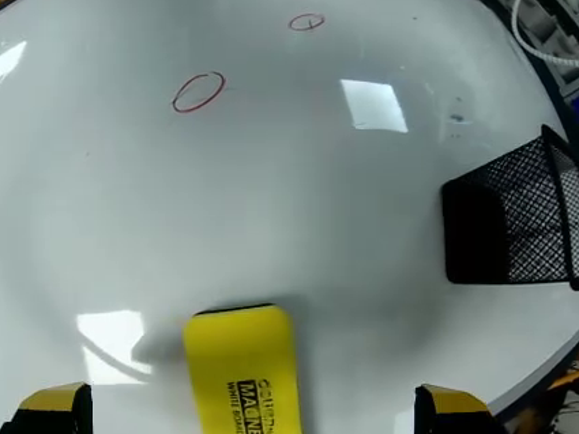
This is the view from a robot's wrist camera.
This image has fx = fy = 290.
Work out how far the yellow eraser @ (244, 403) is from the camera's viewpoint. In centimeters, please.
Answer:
10.8 centimeters.
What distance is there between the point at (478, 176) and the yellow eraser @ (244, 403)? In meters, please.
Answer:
0.185 meters.
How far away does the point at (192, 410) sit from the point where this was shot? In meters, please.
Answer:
0.124 meters.
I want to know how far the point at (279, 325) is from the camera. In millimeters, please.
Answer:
120 millimeters.
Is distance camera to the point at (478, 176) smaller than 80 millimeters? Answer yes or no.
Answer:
No.
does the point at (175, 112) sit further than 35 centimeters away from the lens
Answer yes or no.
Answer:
No.
